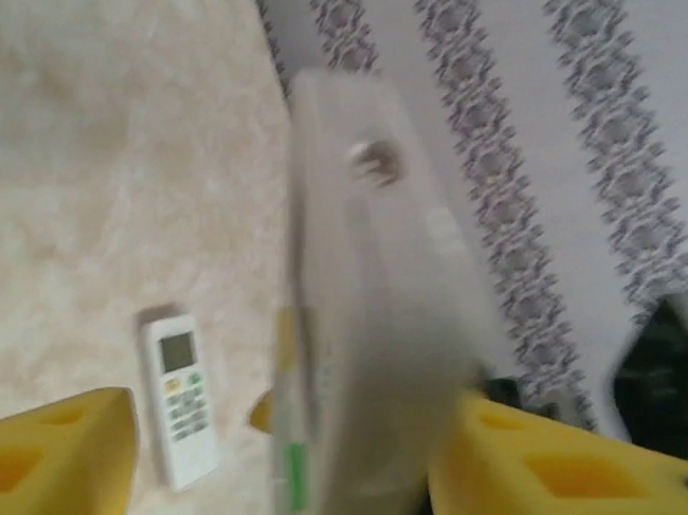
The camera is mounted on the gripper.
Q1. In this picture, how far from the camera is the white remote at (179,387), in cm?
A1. Approximately 45.0 centimeters.

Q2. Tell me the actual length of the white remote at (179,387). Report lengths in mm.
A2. Approximately 128 millimeters.

